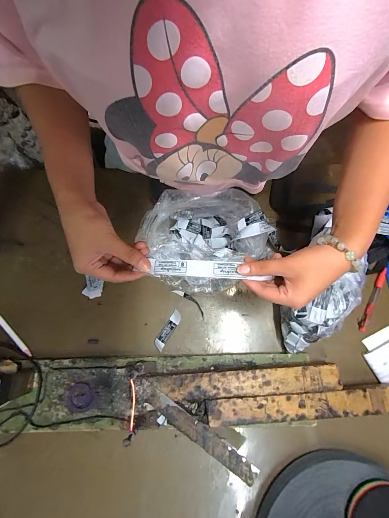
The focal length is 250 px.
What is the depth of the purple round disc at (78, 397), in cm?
40.8
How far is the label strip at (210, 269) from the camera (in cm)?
31.2
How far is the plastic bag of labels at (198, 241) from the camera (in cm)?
44.4
